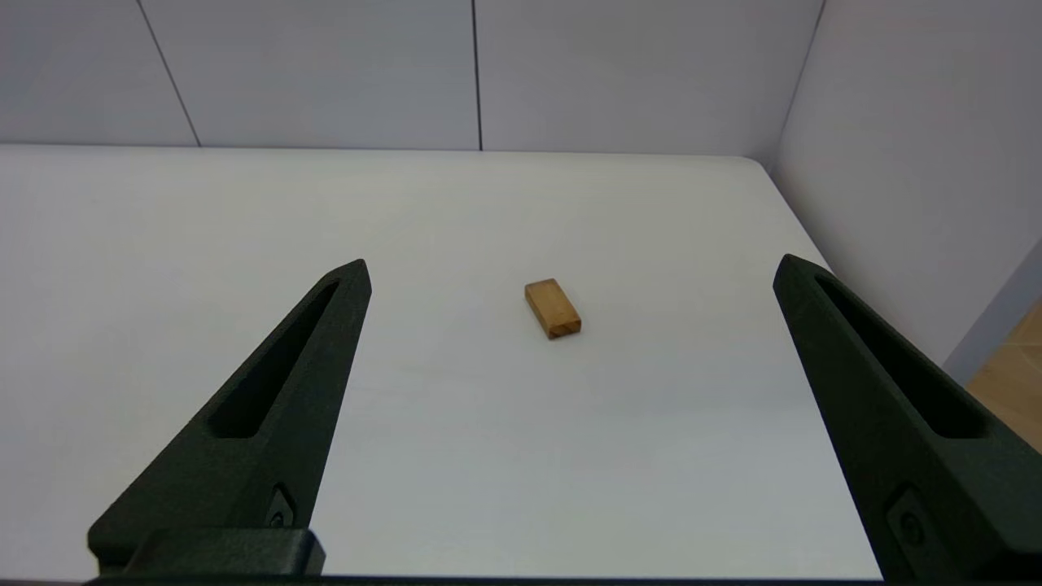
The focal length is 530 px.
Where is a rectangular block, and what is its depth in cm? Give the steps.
Location: (553, 308)
Edge pixels: (538, 281), (568, 335)
Apparent span = √((568 - 538)² + (335 - 281)²) = 62 px
Actual span ≈ 5.5 cm
Depth = focal length · actual span / apparent span = 530 · 5.5 / 62 = 47.0 cm
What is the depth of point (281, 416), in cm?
8.1
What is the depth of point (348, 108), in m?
0.694
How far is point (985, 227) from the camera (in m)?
0.364
